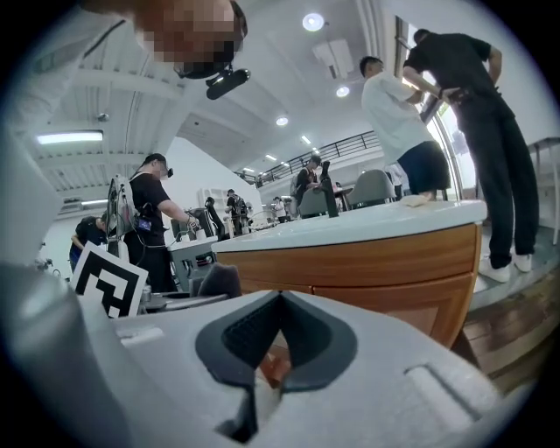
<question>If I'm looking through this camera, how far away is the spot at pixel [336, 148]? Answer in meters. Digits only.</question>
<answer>5.318</answer>
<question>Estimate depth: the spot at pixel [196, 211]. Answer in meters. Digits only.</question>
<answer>2.276</answer>
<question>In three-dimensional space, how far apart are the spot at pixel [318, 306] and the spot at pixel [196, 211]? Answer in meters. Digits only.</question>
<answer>2.770</answer>
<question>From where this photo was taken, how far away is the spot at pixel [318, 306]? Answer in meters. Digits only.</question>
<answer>0.077</answer>
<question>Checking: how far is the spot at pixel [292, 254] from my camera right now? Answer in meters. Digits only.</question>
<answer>0.237</answer>
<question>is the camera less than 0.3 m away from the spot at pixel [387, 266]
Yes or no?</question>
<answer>yes</answer>
